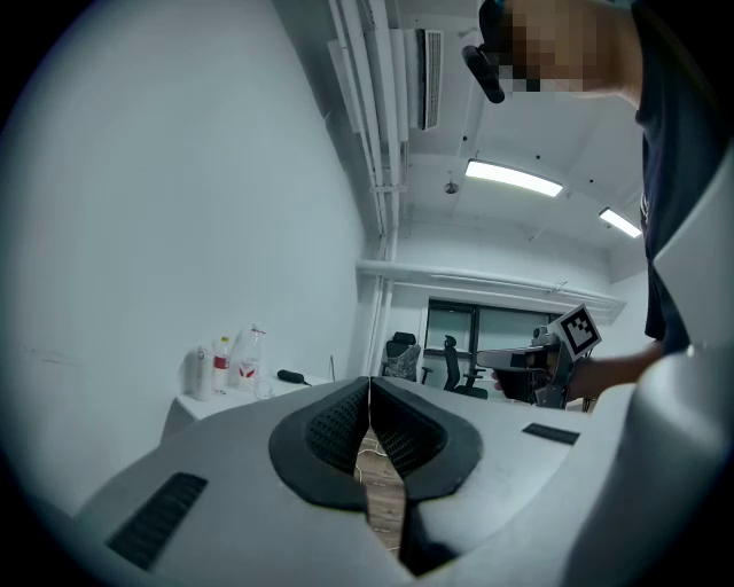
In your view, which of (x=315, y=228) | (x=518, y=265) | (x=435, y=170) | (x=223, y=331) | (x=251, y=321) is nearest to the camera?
(x=223, y=331)

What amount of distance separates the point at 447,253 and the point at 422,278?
68.1 centimetres

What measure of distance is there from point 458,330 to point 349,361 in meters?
1.92

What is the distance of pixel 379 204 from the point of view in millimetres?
2156

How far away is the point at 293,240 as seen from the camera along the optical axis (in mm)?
1033

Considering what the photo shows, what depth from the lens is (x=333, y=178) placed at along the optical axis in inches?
55.77

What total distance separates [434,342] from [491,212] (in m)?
2.53

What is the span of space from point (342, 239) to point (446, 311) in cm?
214.3

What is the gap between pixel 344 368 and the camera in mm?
2407

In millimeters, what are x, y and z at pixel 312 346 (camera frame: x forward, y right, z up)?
(1435, -490, -475)

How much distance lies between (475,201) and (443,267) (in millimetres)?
1410

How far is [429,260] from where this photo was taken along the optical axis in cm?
265.5

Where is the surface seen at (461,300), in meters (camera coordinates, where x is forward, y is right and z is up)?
(2.728, 1.577, -0.142)

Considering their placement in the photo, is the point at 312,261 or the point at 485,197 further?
the point at 485,197

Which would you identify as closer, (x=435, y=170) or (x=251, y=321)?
(x=251, y=321)

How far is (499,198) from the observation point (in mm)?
2208

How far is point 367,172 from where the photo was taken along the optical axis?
2013mm

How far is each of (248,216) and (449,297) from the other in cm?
279.3

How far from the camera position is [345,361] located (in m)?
2.44

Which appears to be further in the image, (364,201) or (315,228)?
(364,201)

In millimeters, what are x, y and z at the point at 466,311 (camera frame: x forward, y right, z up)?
(2789, 1708, -328)

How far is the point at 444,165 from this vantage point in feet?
6.24

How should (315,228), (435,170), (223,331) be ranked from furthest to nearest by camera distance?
(435,170)
(315,228)
(223,331)
